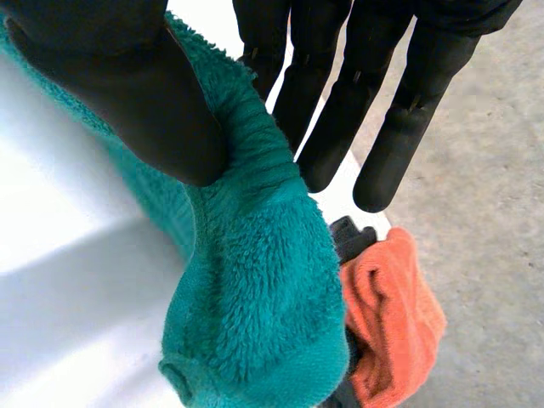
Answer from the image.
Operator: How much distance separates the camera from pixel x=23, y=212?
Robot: 26.1 centimetres
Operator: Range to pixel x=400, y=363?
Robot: 34.6 centimetres
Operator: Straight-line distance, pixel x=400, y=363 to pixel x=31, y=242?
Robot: 36.0 centimetres
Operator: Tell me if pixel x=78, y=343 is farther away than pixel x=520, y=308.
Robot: No
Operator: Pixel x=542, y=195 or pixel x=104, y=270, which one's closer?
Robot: Pixel x=104, y=270
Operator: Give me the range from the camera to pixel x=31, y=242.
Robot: 25.7 centimetres
